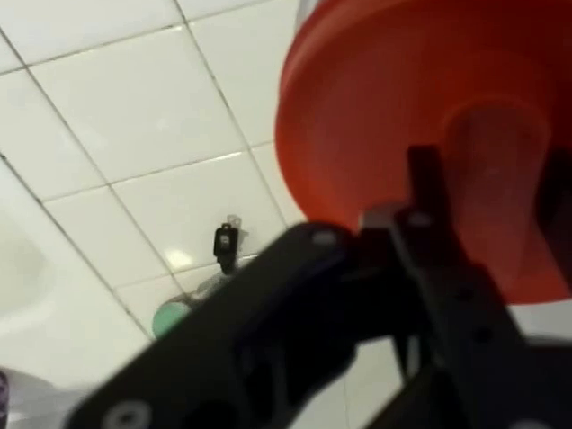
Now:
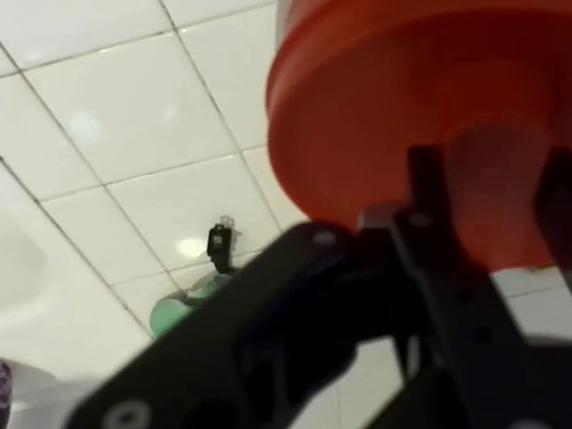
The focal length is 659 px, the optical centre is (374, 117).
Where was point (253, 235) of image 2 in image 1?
[259, 234]
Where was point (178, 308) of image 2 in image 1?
[179, 310]
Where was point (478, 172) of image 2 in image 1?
moved
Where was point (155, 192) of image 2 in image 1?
[161, 192]
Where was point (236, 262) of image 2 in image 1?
[240, 262]
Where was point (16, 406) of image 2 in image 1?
[13, 415]
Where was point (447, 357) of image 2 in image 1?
on the gripper
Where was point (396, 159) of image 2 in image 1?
moved
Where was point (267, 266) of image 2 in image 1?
on the gripper
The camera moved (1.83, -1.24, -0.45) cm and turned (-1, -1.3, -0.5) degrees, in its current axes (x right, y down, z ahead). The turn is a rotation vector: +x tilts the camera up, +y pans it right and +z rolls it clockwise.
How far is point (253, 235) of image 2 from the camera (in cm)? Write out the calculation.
Same point in image 1: (259, 234)
Lens distortion: small
Without the rotation = (259, 234) rotated by (1, 1.3, 0.5) degrees = (274, 221)
Disparity in x = 274 - 253 = 21 px
Pixels from centre = 274 - 374 = -100 px
Depth = (focal length * move right - pixels from centre * move ahead) / disparity = (659 * 1.83 - (-100) * (-0.45)) / 21 = (1205.97 - 45) / 21 = 1160.97 / 21 = 55.3 cm
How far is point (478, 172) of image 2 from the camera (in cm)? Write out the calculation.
Same point in image 1: it moved, so can't triangulate
Depth by eye ≈ 16.0 cm
